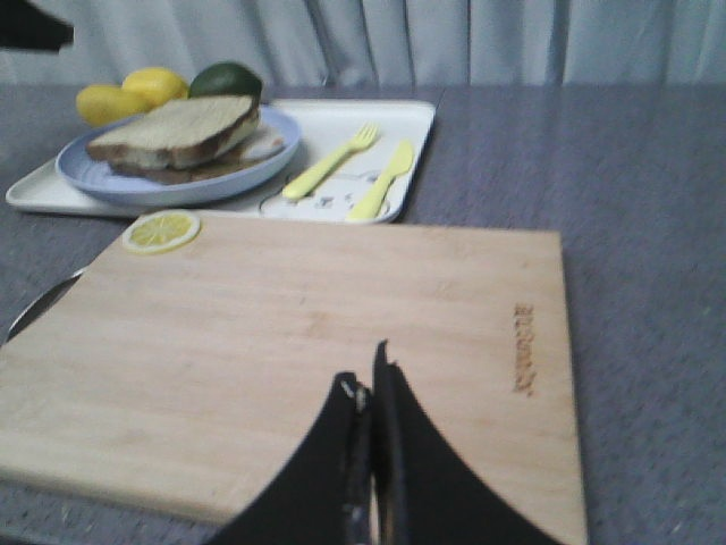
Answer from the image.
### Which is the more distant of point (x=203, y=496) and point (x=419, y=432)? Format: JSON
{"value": "point (x=203, y=496)"}

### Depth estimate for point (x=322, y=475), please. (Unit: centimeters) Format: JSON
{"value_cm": 7.6}

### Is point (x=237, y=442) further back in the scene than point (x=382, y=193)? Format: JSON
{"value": false}

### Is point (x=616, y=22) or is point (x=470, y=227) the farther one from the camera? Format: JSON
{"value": "point (x=616, y=22)"}

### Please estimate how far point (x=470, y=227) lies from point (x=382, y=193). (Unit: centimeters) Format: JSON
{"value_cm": 8.5}

